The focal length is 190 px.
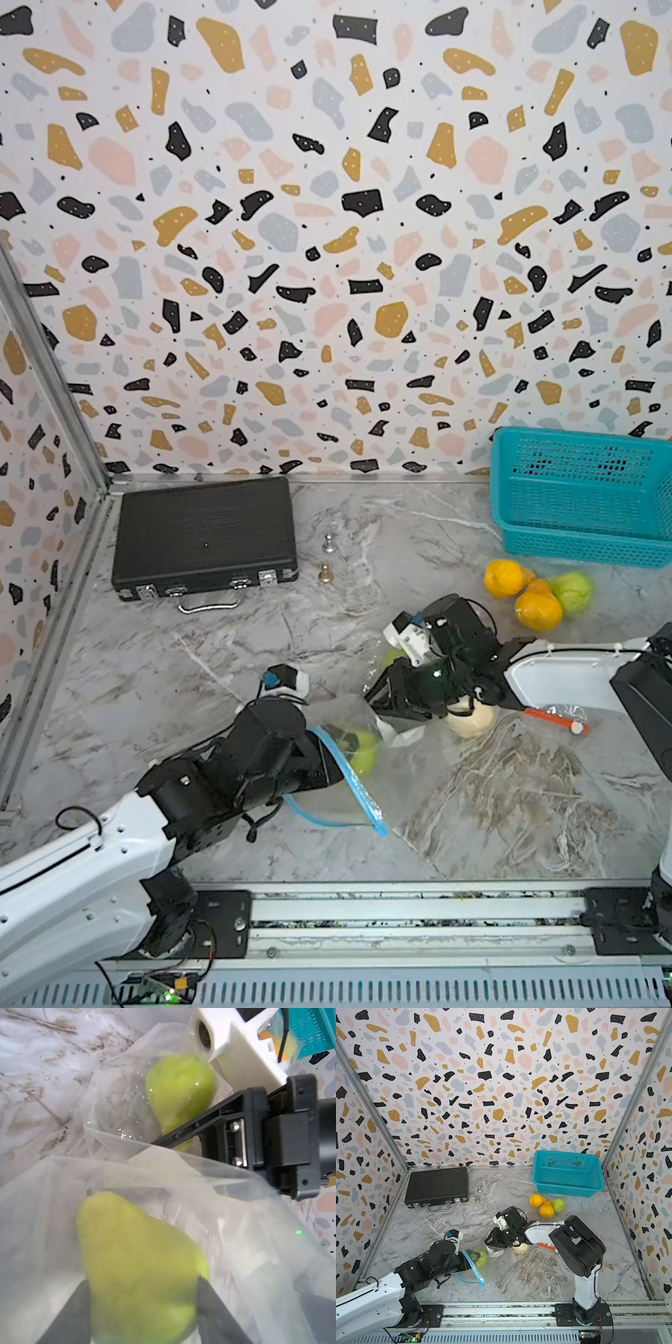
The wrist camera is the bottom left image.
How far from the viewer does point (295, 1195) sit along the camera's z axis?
0.116 m

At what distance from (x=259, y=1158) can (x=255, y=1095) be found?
3.6 cm

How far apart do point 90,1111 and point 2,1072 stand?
65mm

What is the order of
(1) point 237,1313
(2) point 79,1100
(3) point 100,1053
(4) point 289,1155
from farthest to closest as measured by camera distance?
(1) point 237,1313 > (3) point 100,1053 > (2) point 79,1100 > (4) point 289,1155

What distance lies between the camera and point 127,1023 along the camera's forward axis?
207 mm

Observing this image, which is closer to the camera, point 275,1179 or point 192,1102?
point 275,1179

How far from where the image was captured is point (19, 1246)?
11.6 centimetres

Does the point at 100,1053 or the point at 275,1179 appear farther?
the point at 100,1053

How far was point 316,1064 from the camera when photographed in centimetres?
65.2

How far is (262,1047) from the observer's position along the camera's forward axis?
0.132 m

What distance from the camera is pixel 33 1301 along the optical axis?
117mm

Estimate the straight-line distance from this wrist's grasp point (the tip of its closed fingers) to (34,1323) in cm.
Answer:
9.3

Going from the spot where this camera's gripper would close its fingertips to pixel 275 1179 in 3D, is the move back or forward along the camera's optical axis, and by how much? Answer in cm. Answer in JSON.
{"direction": "forward", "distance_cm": 3.6}

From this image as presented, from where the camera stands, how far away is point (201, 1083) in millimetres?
165

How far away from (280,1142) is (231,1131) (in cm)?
2.7

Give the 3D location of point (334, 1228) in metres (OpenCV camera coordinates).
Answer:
(0.488, 0.149, 0.625)

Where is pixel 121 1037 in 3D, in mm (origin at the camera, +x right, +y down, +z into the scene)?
(-50, -136, 198)

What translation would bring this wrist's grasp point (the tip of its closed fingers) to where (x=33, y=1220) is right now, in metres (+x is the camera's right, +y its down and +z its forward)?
(-0.085, -0.024, 0.031)

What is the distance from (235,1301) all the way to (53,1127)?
1.021ft

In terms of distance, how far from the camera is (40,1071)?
0.456ft

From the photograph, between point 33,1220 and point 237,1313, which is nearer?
point 33,1220

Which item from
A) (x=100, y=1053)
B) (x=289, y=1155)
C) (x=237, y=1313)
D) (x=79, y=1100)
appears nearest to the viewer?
(x=289, y=1155)

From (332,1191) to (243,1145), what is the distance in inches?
26.31

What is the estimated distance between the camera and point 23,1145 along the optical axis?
125mm

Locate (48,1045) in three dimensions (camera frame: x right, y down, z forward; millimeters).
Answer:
(-98, -100, 147)

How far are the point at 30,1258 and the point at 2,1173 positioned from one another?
0.189 ft

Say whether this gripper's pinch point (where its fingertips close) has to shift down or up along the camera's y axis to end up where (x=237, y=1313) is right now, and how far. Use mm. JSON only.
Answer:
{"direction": "down", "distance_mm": 134}
